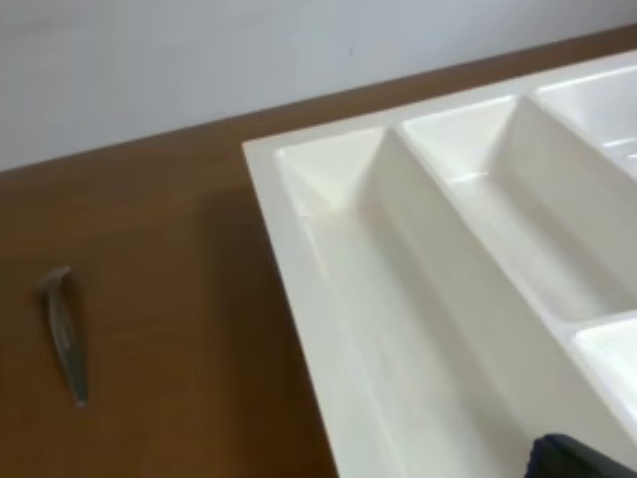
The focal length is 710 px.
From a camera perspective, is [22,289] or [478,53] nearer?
[22,289]

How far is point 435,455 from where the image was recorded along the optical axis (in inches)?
11.77

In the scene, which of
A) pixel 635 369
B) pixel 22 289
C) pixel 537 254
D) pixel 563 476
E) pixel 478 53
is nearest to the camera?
pixel 563 476

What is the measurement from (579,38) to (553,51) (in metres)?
0.035

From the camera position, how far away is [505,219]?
428 mm

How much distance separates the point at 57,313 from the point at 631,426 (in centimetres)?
30.1

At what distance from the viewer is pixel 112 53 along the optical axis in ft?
1.856

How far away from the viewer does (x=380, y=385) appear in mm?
334

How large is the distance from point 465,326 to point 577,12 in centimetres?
40.0

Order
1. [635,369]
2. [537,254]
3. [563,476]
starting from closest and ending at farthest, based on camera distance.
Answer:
[563,476]
[635,369]
[537,254]

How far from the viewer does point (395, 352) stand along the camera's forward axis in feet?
1.148

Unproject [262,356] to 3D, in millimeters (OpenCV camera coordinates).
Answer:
(-29, 59, 357)

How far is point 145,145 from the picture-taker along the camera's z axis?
59.4 centimetres

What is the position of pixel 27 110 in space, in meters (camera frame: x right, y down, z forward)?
(-0.248, -0.110, 0.571)

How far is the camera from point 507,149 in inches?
18.21

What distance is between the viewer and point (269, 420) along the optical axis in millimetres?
323

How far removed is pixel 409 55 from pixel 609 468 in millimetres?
571

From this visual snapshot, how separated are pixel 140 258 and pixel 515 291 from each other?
0.797ft

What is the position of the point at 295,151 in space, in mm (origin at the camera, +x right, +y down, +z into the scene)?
(-16, -54, 439)

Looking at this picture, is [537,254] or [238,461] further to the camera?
[537,254]

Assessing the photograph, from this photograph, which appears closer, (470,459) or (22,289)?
(470,459)

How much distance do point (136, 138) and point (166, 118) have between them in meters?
0.032

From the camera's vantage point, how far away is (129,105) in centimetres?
59.1
